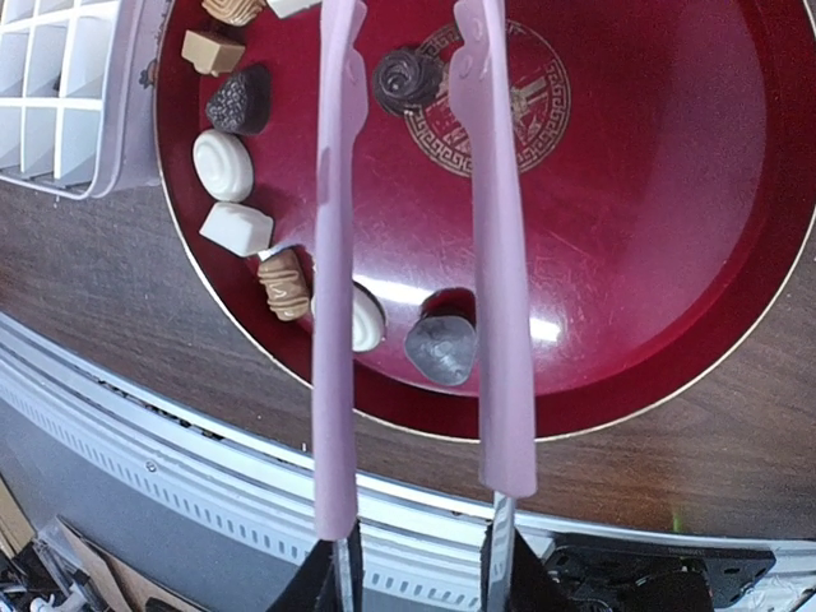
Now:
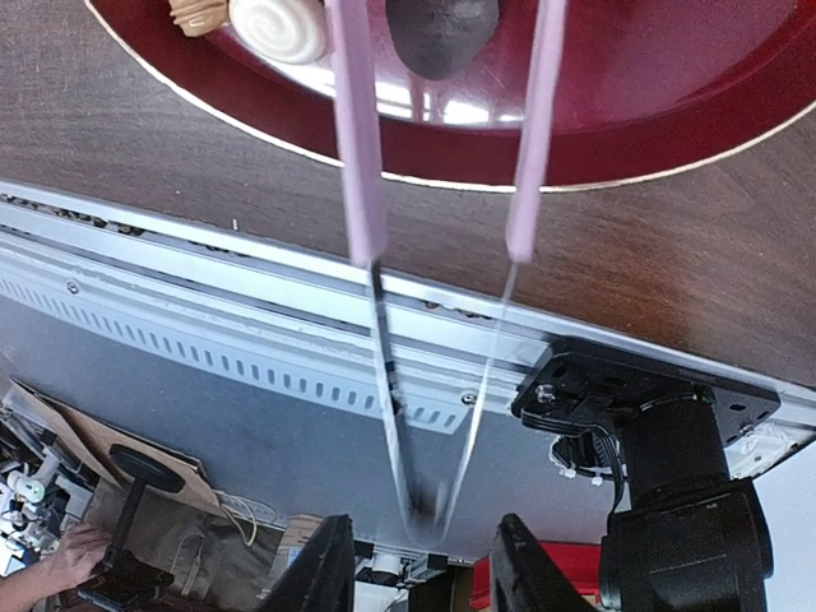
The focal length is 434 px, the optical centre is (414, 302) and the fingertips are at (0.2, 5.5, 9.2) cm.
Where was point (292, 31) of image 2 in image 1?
[358, 331]
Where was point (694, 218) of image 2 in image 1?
[660, 435]
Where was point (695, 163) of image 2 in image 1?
[655, 403]
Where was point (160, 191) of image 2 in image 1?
[243, 414]
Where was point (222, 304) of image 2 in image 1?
[286, 502]
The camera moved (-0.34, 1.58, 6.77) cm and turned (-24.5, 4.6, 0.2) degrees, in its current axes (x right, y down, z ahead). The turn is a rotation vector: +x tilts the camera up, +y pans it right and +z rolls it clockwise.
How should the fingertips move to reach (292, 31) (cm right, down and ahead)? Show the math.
Same point in image 1: (358, 331)
Lens distortion: too large to triangulate
Depth by eye ≈ 11.3 cm
Right of the camera ≈ -3.8 cm
Down from the camera ≈ -8.5 cm
From the fingertips = (right, down, depth) - fingertips = (-3.8, -8.5, 11.3) - (0.2, 5.5, 9.2) = (-4.0, -14.0, 2.1) cm
Is that point where the fingertips would close? no
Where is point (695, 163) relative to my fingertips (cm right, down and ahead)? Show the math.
Same point in image 1: (655, 403)
Lens distortion: too large to triangulate
Depth by eye ≈ 11.5 cm
Right of the camera ≈ 9.1 cm
Down from the camera ≈ -4.5 cm
From the fingertips = (right, down, depth) - fingertips = (9.1, -4.5, 11.5) - (0.2, 5.5, 9.2) = (8.9, -10.0, 2.3) cm
Is that point where the fingertips would close? no
